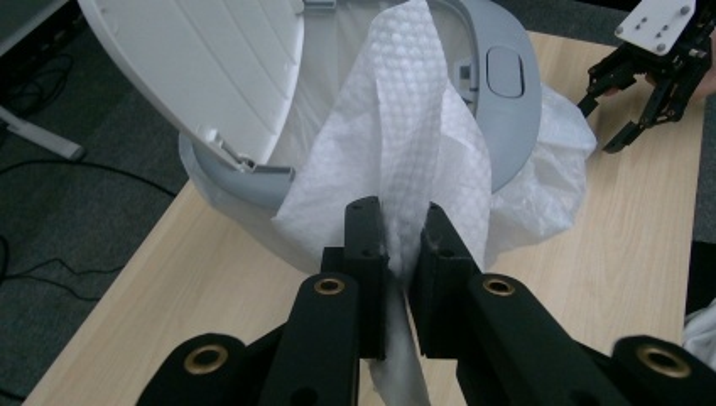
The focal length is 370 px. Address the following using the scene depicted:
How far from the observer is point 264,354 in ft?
0.207

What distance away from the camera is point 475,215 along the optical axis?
0.104 metres

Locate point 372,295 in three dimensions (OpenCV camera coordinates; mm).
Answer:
(3, 20, 79)

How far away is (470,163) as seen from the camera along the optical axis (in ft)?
0.355

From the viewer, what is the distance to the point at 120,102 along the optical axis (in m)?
1.590

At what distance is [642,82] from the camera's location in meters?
0.500

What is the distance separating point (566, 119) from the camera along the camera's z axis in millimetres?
208

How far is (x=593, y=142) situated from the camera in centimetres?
20.5

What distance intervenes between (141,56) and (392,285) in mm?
127

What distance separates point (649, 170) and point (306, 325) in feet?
1.732

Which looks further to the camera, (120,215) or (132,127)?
(132,127)

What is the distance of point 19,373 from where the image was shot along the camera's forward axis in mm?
1089

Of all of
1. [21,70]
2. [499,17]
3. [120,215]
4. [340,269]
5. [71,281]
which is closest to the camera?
[340,269]

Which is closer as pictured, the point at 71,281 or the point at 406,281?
the point at 406,281

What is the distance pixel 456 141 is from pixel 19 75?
2.385 metres

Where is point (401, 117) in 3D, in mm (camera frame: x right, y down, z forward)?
(11, -23, 97)

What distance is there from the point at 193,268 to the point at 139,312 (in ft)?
0.255
